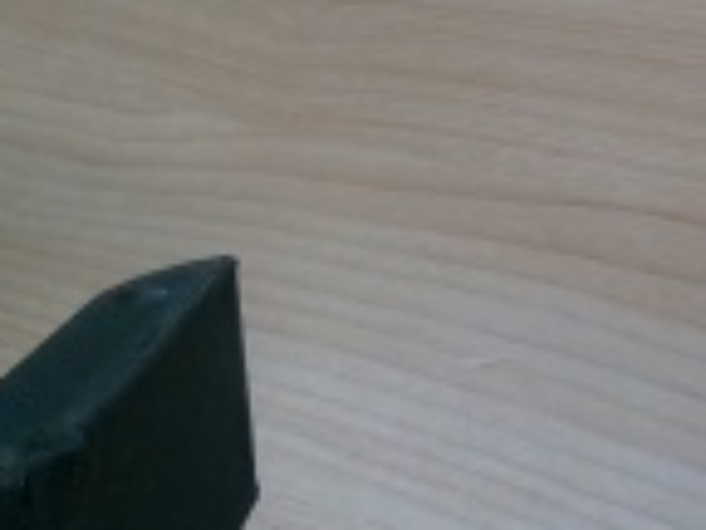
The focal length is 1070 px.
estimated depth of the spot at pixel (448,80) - 27.3 cm
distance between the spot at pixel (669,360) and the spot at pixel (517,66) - 9.7 cm
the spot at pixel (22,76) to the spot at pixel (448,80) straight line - 12.7 cm
